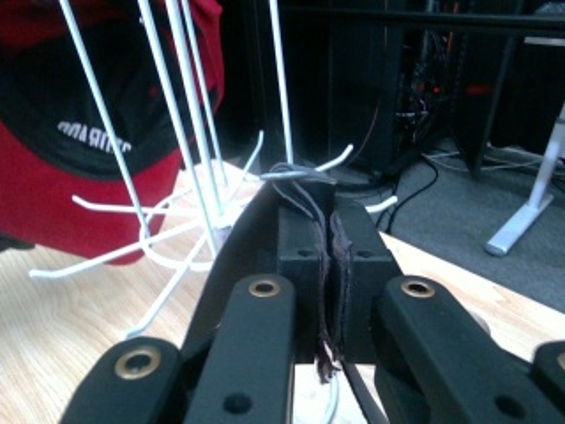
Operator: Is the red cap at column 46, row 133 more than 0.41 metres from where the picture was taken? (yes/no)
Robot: No
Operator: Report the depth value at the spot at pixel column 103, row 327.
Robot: About 0.432 metres
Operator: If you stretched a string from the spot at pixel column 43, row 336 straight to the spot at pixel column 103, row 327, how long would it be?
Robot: About 0.066 metres
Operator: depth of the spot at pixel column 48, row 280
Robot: About 0.502 metres
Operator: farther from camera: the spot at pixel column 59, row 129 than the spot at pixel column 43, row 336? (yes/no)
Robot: No
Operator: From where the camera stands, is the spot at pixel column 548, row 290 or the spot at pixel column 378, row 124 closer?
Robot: The spot at pixel column 548, row 290
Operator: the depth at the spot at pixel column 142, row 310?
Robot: About 0.450 metres
